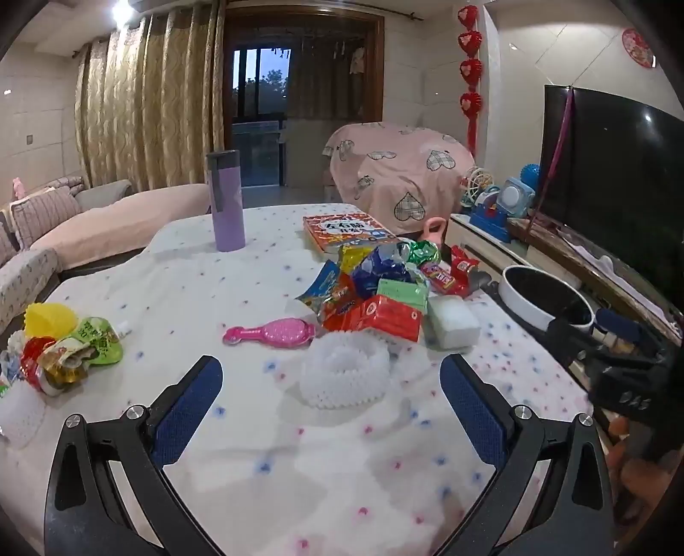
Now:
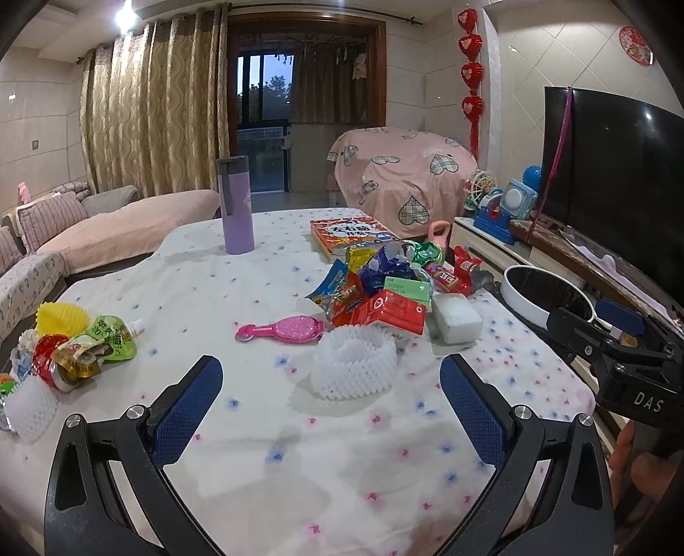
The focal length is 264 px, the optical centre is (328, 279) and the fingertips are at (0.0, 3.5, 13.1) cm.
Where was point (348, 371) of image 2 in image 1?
[339, 379]
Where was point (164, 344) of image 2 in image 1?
[151, 347]
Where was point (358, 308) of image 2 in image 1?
[350, 311]
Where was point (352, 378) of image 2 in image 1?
[342, 387]
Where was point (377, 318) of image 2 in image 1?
[369, 325]
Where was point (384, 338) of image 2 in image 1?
[376, 345]
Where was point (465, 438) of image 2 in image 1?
[463, 441]
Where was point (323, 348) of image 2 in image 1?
[313, 354]
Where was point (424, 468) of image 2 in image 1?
[417, 482]
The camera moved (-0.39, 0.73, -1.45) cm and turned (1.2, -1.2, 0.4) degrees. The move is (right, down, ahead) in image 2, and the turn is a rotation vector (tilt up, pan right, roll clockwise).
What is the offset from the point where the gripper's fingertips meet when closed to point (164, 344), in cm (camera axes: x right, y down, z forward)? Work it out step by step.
Same point in image 1: (151, 347)
Lens distortion: too large to triangulate
Depth ≈ 27.2 cm
Right of the camera ≈ -20.3 cm
Down from the camera ≈ 8.0 cm
From the fingertips = (right, down, depth) - fingertips = (-20.3, 8.0, 27.2) - (0.0, 3.5, 13.1) = (-20.3, 4.5, 14.1) cm
Between the fingers? no
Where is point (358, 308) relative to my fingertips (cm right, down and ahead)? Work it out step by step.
Same point in image 1: (350, 311)
Lens distortion: small
With the camera's turn undone = (350, 311) rotated by (-1.2, 1.2, -0.4) degrees = (356, 317)
Shift in y = 317 - 308 = 9 px, too small to triangulate
Depth ≈ 28.2 cm
Right of the camera = (x - centre x) · depth / focal length = (358 - 328) · 28.2 / 264 = 3.2 cm
Down from the camera = (y - centre y) · depth / focal length = (308 - 279) · 28.2 / 264 = 3.1 cm
From the fingertips = (right, down, depth) - fingertips = (3.2, 3.1, 28.2) - (0.0, 3.5, 13.1) = (3.2, -0.4, 15.1) cm
Between the fingers? no
